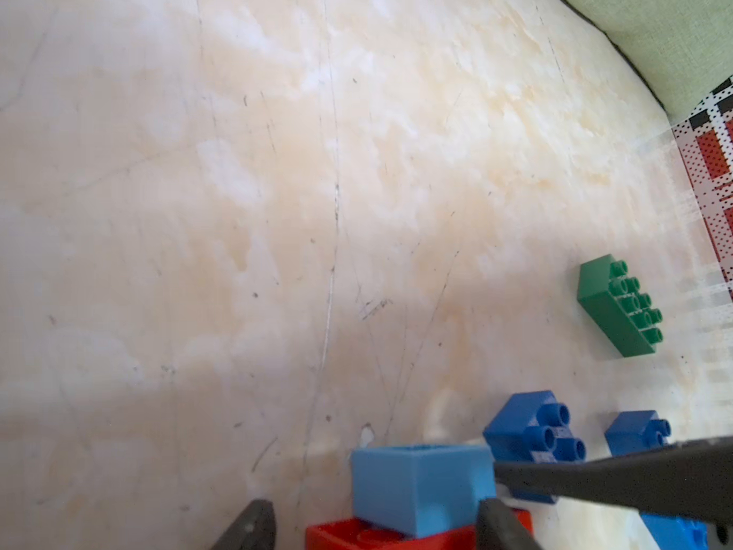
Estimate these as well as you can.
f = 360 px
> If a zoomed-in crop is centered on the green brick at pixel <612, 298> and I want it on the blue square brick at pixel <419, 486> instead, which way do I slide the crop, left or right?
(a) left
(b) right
(a)
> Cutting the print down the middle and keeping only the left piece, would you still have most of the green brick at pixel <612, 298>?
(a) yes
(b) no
(b)
